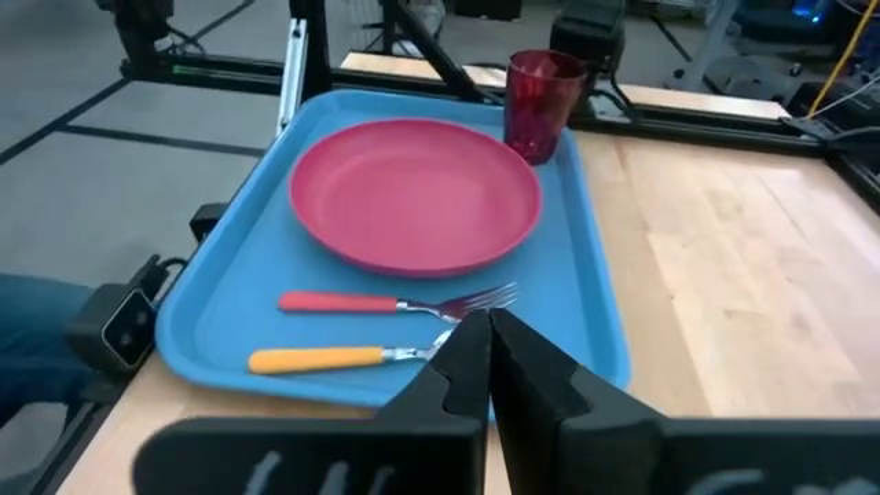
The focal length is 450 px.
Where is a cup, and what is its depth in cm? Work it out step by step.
Position in the image: (542, 102)
Opposite edges: (506, 97), (568, 114)
Size in pixels = √((568 - 506)² + (114 - 97)²) = 64 px
True size ≈ 7.2 cm
Depth = focal length × true size / size in pixels = 450 × 7.2 / 64 = 50.6 cm
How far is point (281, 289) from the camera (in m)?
0.372
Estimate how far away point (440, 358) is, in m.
0.077
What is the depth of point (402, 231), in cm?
43.0
